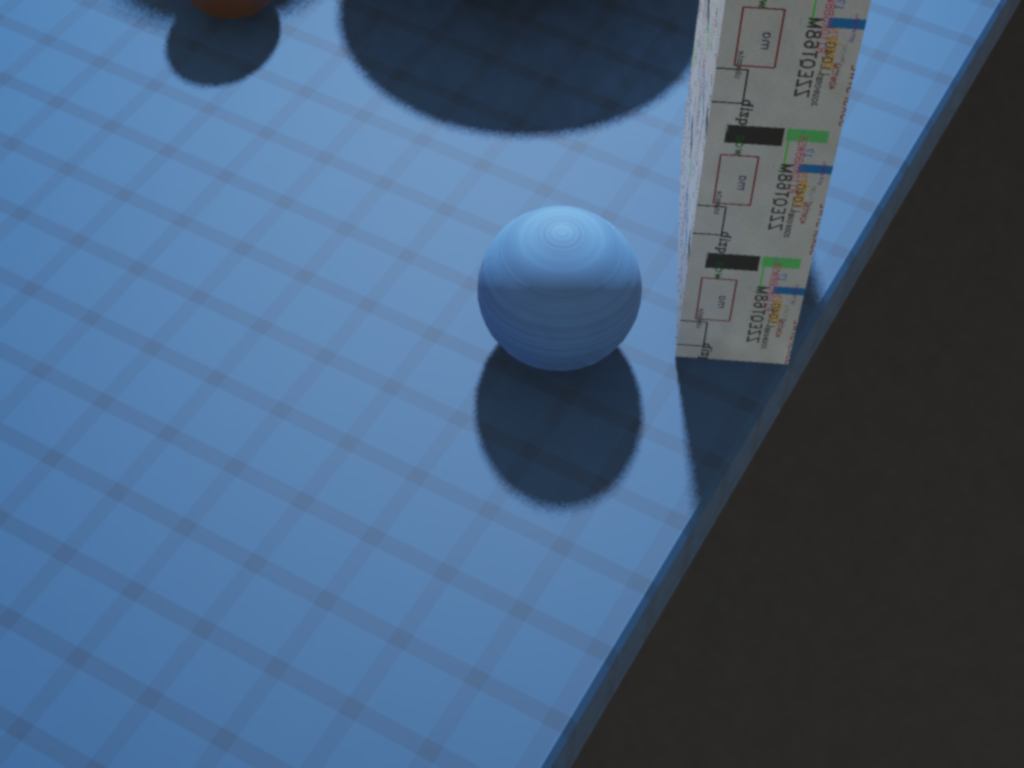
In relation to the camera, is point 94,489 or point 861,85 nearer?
point 94,489

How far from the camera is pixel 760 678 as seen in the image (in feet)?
4.032

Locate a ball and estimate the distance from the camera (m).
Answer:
[559, 288], 0.506 m

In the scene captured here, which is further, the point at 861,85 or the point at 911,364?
the point at 911,364

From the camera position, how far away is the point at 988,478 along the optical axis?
4.402 feet

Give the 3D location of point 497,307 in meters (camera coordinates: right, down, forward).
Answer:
(-0.005, -0.024, 0.516)

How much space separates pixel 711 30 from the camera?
1.574ft

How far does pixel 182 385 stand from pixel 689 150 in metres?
0.185

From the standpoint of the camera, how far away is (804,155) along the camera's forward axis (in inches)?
18.60

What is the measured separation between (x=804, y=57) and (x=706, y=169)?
49 millimetres

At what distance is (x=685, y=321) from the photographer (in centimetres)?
53.4

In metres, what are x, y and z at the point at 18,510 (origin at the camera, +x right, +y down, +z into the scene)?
(-0.152, 0.039, 0.510)

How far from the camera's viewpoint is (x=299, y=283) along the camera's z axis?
568 mm

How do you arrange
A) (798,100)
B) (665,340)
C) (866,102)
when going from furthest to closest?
(866,102) > (665,340) > (798,100)

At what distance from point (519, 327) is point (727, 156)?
0.281 ft

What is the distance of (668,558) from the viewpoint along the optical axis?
19.77 inches

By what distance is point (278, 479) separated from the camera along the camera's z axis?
0.518 meters

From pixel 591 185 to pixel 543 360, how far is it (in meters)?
0.102
